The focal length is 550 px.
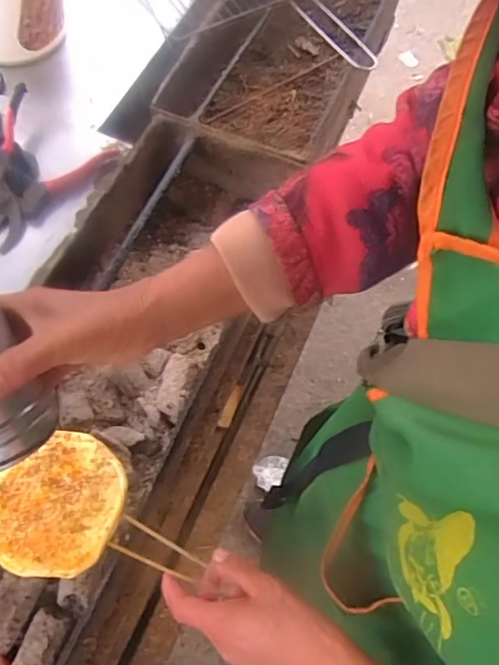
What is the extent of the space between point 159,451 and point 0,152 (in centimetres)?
37.7

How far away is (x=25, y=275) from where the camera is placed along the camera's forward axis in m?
0.589

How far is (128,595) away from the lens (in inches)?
24.17

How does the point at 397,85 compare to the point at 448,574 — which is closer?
the point at 448,574

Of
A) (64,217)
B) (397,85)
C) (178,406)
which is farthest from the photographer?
(397,85)

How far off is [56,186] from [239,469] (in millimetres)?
444

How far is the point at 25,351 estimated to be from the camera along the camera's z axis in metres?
0.317

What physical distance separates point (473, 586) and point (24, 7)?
735 mm

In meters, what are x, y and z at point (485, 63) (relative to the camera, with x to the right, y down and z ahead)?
(0.099, -0.114, 0.242)

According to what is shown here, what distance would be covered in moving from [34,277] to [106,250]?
96 millimetres

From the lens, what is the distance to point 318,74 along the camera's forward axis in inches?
32.75

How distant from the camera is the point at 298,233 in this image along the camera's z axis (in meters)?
0.365

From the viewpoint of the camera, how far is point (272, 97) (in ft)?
2.623

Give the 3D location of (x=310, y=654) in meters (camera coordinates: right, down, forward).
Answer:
(0.040, 0.218, 0.371)

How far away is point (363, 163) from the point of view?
1.182ft

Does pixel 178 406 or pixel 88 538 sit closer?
pixel 88 538

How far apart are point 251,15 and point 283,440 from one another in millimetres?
880

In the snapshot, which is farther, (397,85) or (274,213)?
(397,85)

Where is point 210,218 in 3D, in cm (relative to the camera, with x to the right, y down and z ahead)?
(-5.3, -14.5, 70.3)

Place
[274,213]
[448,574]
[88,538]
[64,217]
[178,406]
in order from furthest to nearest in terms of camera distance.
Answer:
[64,217], [178,406], [88,538], [274,213], [448,574]

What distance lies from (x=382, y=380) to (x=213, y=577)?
9.31 inches

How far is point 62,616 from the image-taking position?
1.615 ft

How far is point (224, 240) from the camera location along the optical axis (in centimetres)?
37.3
